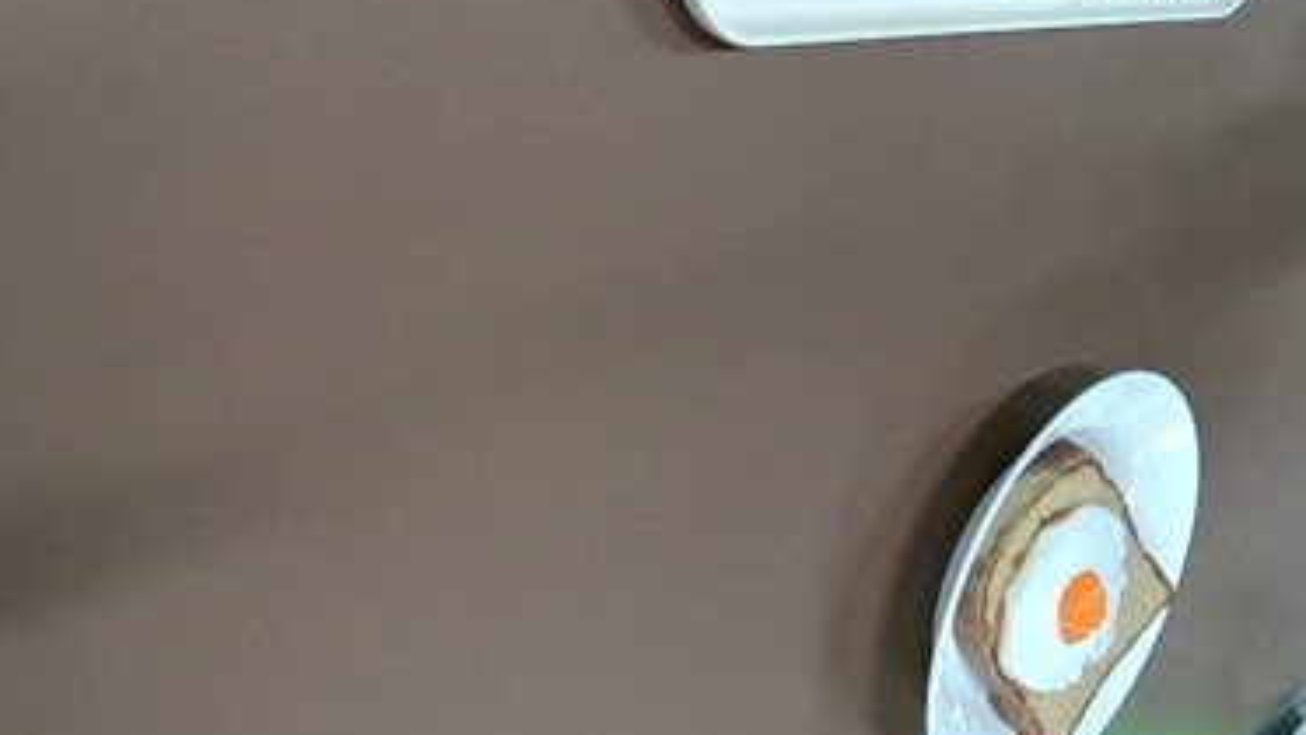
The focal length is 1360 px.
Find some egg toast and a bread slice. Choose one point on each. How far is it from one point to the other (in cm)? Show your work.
Egg toast: pixel (1066, 593), depth ≈ 61.9 cm
Bread slice: pixel (1066, 477), depth ≈ 60.5 cm
Offset across the image ≈ 5.5 cm
Depth offset = 61.9 − 60.5 = 1.4 cm
Total distance = √(offset across the image² + depth offset²) = √(5.5² + 1.4²) = 5.7 cm
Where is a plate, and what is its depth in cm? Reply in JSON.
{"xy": [1136, 425], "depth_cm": 63.8}
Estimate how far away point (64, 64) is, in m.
0.297
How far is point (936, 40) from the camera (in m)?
0.497
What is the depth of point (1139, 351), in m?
0.679
